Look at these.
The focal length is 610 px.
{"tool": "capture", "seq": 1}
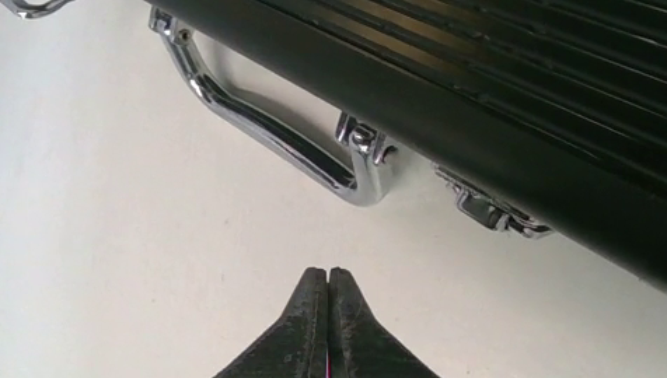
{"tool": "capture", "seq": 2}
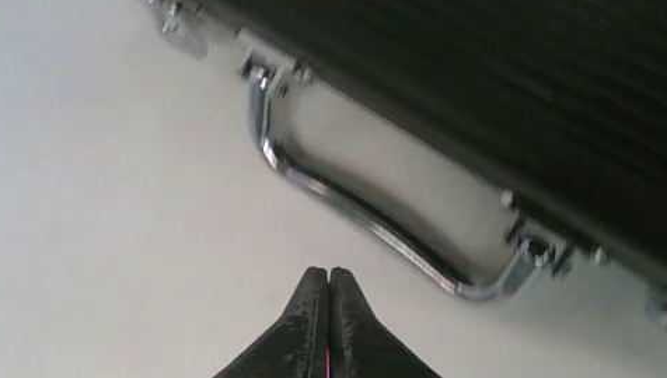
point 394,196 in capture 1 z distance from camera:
200 mm
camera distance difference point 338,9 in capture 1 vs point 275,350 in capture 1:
47 mm
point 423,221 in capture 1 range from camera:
193 mm
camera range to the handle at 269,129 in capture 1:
227 mm
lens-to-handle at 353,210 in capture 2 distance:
214 mm
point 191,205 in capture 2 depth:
240 mm
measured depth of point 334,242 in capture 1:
215 mm
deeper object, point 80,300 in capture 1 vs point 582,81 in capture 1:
point 80,300 in capture 1
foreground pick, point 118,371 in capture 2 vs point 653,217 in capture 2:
point 653,217 in capture 2
